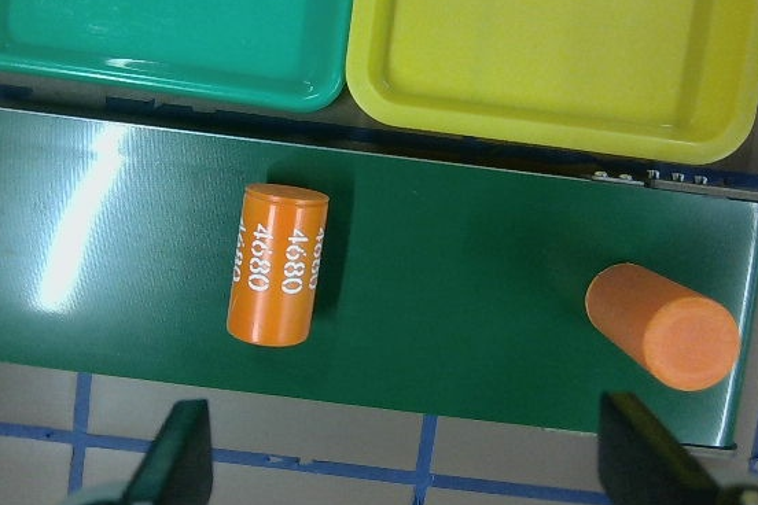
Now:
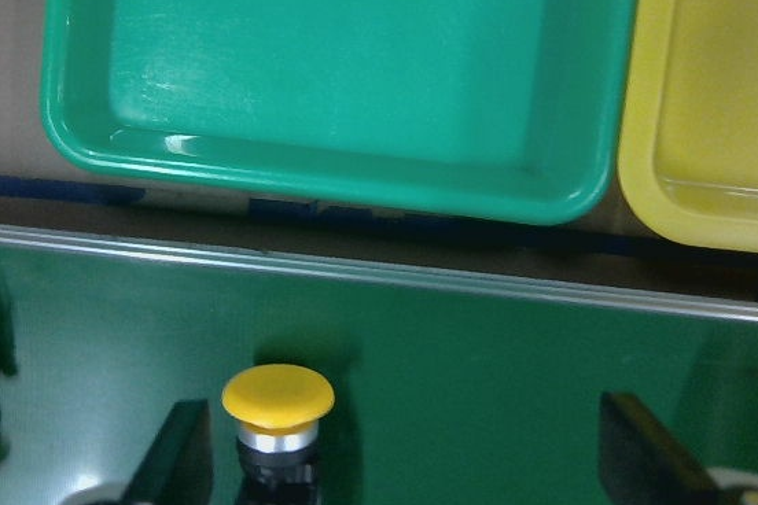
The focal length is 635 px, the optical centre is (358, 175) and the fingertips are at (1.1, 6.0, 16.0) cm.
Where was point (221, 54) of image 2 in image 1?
out of view
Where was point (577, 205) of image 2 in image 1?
[322, 98]
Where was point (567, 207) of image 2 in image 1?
[316, 100]
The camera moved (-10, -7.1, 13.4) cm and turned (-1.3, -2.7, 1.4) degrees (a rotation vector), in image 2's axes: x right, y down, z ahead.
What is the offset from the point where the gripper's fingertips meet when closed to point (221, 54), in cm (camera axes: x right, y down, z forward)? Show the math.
In image 1: out of view, so can't triangulate
Depth by eye ≈ 29.4 cm
Right of the camera = (x - centre x) · depth / focal length = (221 - 358) · 29.4 / 635 = -6.3 cm
Down from the camera = (y - centre y) · depth / focal length = (54 - 175) · 29.4 / 635 = -5.6 cm
From the fingertips = (right, down, depth) - fingertips = (-6.3, -5.6, 29.4) - (1.1, 6.0, 16.0) = (-7.4, -11.6, 13.4) cm
Between the fingers? no
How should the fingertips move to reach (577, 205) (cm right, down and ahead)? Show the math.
In image 1: (322, 98)
Lens distortion: small
With the camera's turn undone = (322, 98) rotated by (1.3, 2.7, -1.4) degrees = (350, 84)
Parallax in x = 350 - 577 = -227 px
Pixels from centre = 350 - 358 = -8 px
Depth = (focal length · move right - pixels from centre · move ahead) / parallax = (635 · (-10) - (-8) · 13.4) / (-227) = (-6350 - (-107.2)) / (-227) = -6242.8 / (-227) = 27.5 cm
Right of the camera = (x - centre x) · depth / focal length = (577 - 358) · 27.5 / 635 = 9.5 cm
Down from the camera = (y - centre y) · depth / focal length = (205 - 175) · 27.5 / 635 = 1.3 cm
From the fingertips = (right, down, depth) - fingertips = (9.5, 1.3, 27.5) - (1.1, 6.0, 16.0) = (8.4, -4.7, 11.5) cm
Between the fingers? no
